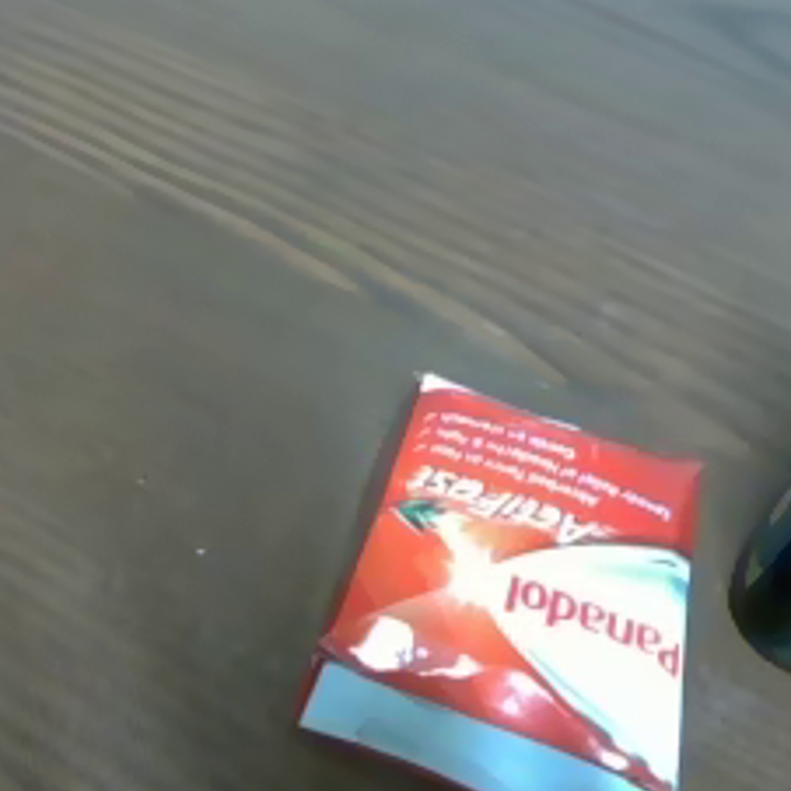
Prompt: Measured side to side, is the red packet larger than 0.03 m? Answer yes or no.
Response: Yes.

